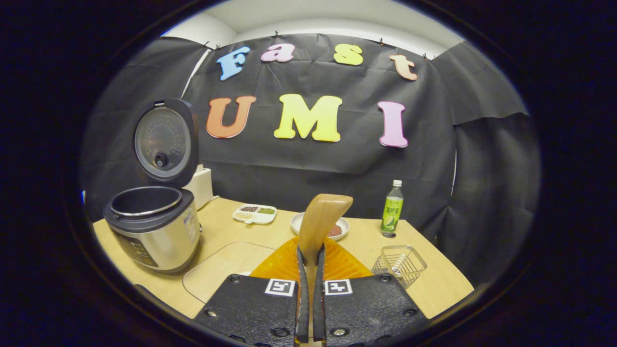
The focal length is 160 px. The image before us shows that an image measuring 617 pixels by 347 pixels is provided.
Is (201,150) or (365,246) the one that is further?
(201,150)

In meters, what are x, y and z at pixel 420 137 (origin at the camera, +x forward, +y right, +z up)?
(0.681, 0.628, 0.257)

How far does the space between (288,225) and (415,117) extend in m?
0.919

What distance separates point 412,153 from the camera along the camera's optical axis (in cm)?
70.2

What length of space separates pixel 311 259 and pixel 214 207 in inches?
25.71

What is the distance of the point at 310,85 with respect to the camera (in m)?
0.756

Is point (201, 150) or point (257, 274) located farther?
point (201, 150)

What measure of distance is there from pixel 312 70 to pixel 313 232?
101.4 cm

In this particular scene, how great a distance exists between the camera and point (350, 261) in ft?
0.305

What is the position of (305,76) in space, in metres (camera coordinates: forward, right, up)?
(0.747, -0.019, 0.690)

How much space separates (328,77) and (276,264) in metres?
0.994

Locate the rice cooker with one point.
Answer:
(152,226)

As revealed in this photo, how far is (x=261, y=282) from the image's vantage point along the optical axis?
0.061m

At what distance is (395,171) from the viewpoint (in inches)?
28.80

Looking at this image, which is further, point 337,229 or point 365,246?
point 337,229

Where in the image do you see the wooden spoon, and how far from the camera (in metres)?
(320, 219), 0.106 metres

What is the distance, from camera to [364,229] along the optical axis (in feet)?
1.763

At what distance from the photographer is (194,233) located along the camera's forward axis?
26.0cm

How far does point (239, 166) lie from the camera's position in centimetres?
80.8
